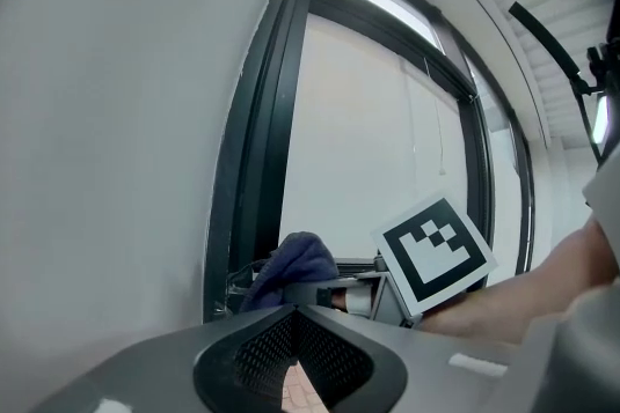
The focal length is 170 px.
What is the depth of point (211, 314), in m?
0.221
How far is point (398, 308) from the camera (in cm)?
10.2
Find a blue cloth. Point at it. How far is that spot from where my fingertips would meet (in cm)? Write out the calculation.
Where the fingertips would meet: pixel (304, 303), depth ≈ 11.0 cm
Blue cloth: pixel (301, 259), depth ≈ 17.3 cm
Forward = object depth − fingertip depth = 17.3 − 11.0 = 6.3 cm
Right of the fingertips ≈ 0.2 cm
Down from the fingertips ≈ -1.7 cm
Distance = √(forward² + right² + down²) = √(6.3² + 0.2² + (-1.7)²) = 6.5 cm
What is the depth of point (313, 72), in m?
0.353
